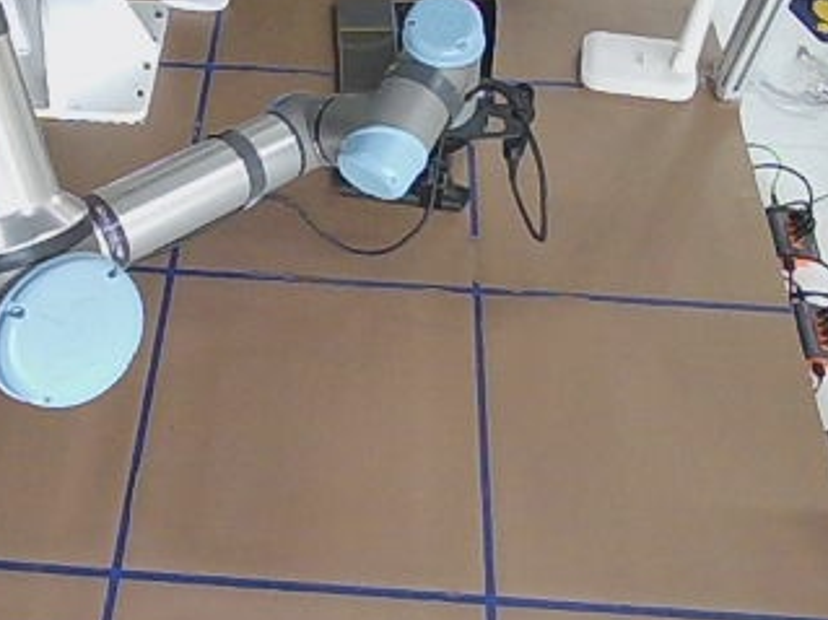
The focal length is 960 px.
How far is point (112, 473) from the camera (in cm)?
109.0
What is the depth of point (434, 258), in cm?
126.9
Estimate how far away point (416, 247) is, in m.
1.278
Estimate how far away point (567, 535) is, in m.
1.050
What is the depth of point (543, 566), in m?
1.030
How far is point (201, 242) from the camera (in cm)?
128.2
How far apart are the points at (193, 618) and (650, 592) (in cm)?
48.2
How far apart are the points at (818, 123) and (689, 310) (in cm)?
57.8
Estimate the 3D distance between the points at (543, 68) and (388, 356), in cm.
59.6
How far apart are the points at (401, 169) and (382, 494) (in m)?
0.387
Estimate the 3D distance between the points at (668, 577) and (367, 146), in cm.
56.7
